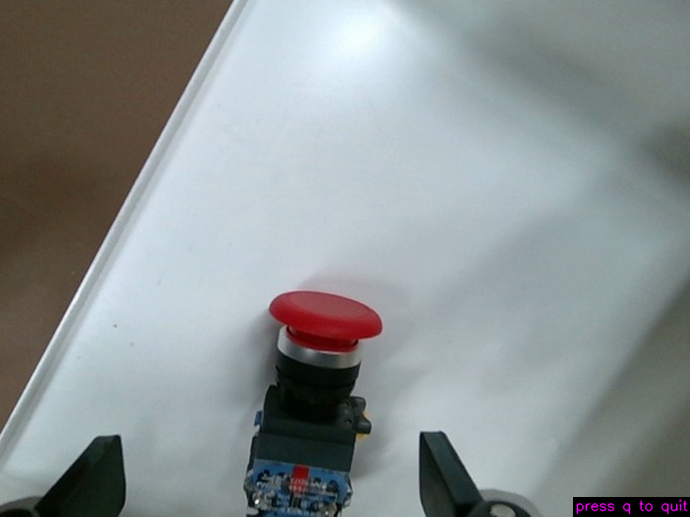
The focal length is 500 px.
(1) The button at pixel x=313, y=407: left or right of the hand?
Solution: Right.
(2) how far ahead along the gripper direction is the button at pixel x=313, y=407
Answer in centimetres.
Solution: 0.6 centimeters.
